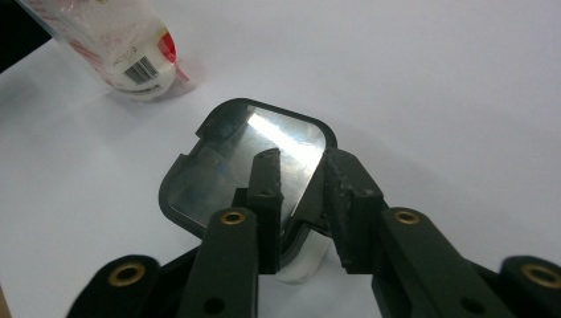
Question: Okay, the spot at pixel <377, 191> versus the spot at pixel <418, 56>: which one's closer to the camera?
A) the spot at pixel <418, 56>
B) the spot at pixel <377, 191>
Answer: B

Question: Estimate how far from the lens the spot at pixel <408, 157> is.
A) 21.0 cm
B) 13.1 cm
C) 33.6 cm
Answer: A

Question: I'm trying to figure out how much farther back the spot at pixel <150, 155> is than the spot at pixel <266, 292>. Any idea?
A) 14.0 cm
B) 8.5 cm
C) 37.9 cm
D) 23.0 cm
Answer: B

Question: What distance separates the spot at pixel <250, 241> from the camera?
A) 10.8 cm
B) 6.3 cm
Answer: B

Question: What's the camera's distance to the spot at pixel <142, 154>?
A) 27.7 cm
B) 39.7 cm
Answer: A

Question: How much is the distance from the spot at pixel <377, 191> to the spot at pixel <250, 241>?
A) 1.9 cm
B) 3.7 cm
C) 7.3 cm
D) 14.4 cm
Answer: B

